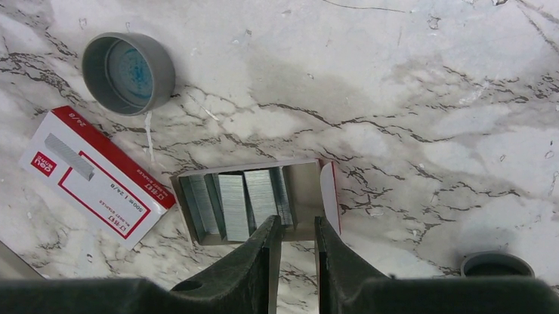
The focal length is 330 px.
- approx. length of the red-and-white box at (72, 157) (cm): 7
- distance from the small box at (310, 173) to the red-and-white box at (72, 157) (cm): 11
